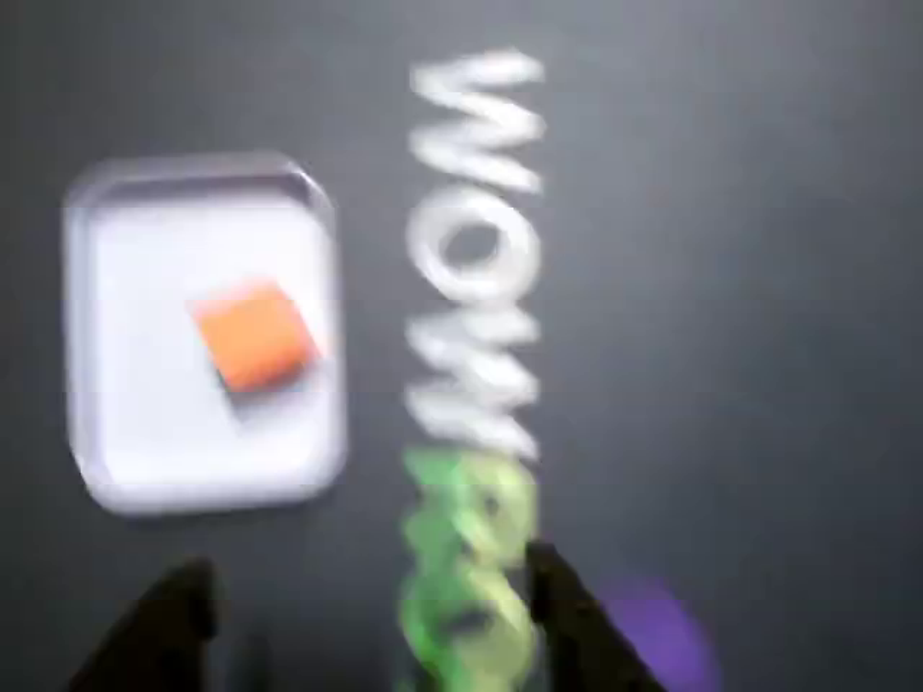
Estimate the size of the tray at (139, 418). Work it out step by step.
Real span ~ 15.6 cm
Edge pixels: (192, 156), (212, 510)
Span in pixels = sqrt((212 - 192)**2 + (510 - 156)**2) = 355 px
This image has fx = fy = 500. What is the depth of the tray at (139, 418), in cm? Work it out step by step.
Distance = focal length * real span / span in pixels = 500 * 15.6 / 355 = 22.0 cm
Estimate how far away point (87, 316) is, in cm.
21.8
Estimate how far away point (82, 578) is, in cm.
21.1
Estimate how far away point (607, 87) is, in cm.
23.8
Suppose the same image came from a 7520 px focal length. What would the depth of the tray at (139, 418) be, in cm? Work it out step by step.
Distance = focal length * real span / span in pixels = 7520 * 15.6 / 355 = 330.5 cm
